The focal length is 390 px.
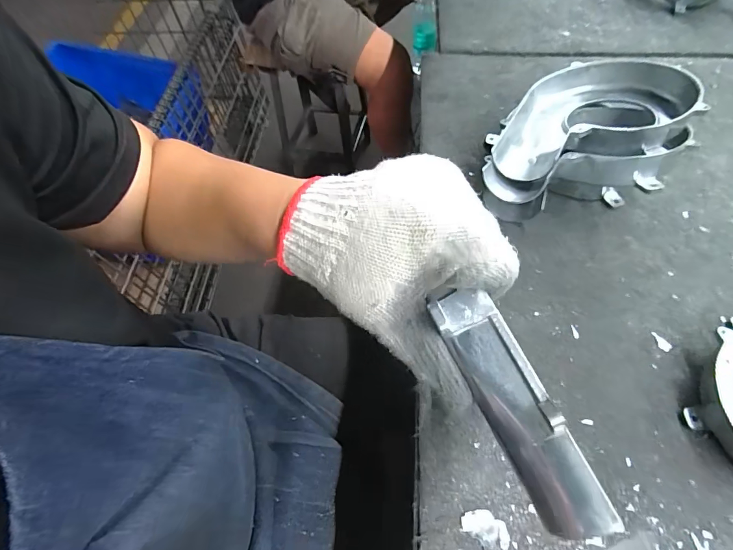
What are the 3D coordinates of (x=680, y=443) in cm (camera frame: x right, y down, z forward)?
(24.1, 12.9, 28.9)

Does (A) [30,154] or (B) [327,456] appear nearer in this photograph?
(A) [30,154]

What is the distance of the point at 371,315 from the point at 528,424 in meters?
0.093

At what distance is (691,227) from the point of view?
395mm

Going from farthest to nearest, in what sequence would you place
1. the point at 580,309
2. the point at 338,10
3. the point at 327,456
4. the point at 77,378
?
the point at 338,10, the point at 327,456, the point at 580,309, the point at 77,378

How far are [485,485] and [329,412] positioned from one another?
208mm

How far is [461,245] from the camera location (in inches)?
6.97

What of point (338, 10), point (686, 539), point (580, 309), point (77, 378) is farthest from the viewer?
point (338, 10)

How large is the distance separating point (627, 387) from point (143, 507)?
362 millimetres

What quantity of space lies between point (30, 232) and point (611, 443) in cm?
40.1

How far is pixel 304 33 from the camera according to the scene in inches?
33.30

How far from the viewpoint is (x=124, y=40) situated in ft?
4.283

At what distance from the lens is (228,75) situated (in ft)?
4.356

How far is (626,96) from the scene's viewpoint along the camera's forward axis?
415mm

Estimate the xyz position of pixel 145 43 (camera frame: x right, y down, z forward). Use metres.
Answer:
(-0.728, -0.760, 1.301)

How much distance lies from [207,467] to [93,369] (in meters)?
0.104

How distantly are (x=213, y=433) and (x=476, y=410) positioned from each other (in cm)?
20.2

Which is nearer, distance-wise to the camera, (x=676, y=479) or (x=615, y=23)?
(x=676, y=479)

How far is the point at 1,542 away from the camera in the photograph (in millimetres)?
190

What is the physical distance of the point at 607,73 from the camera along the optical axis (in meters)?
0.430

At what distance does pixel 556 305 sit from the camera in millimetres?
358

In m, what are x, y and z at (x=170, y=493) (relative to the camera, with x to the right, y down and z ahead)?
(-0.122, 0.136, 0.240)
